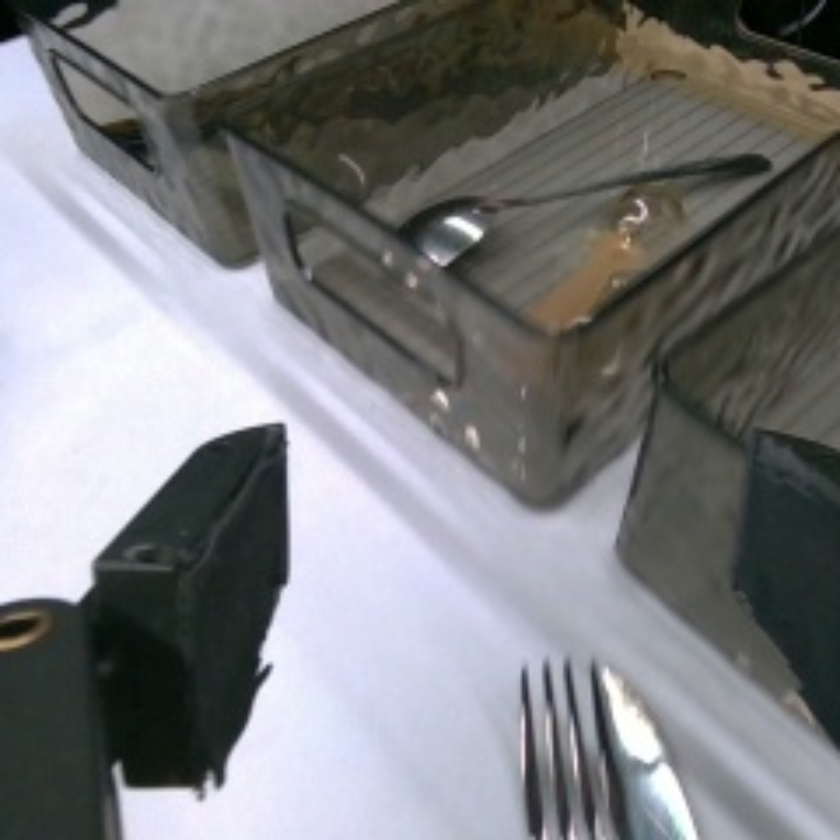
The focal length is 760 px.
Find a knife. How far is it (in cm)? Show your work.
Location: (652, 806)
Edges: (609, 765), (662, 747)
Size in pixels = sqrt((662 - 609)^2 + (765 - 747)^2) = 56 px
True size ≈ 1.4 cm
Distance from the camera = focal length * true size / size in pixels = 760 * 1.4 / 56 = 19.0 cm
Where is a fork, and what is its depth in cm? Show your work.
Location: (568, 778)
Edges: (523, 756), (610, 747)
Size in pixels = sqrt((610 - 523)^2 + (756 - 747)^2) = 87 px
True size ≈ 2.2 cm
Distance from the camera = focal length * true size / size in pixels = 760 * 2.2 / 87 = 19.2 cm
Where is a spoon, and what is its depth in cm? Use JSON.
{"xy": [446, 229], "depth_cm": 30.7}
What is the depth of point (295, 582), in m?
0.223
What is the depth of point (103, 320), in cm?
30.5
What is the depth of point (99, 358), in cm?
29.0
